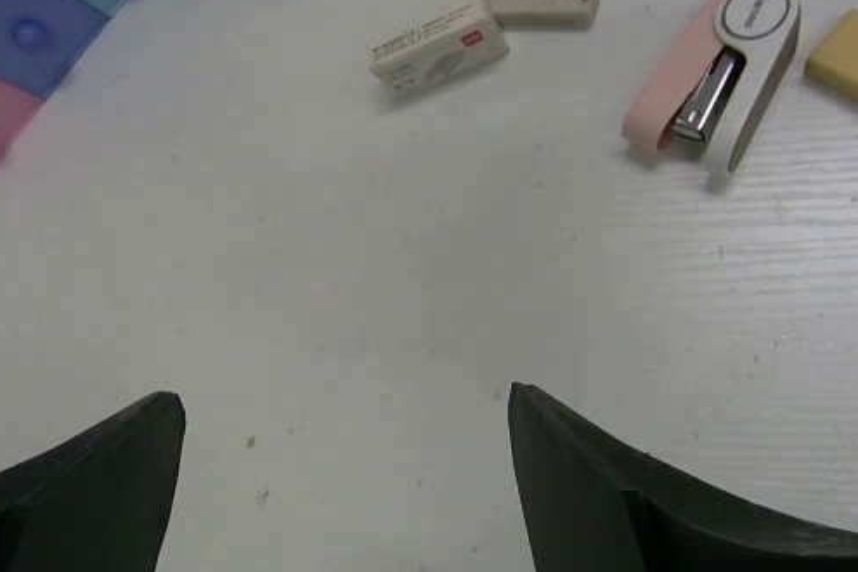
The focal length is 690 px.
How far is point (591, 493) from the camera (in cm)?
9.6
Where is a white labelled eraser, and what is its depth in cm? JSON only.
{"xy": [460, 40], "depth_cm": 29.1}
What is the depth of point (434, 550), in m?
0.288
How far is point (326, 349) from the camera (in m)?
0.328
